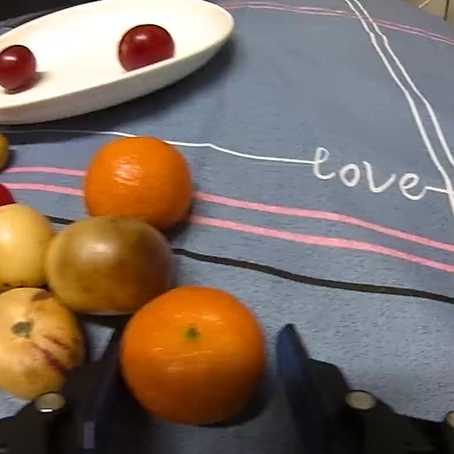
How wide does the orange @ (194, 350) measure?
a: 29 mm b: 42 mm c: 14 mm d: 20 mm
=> b
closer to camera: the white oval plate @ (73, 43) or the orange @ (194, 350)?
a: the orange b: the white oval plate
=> a
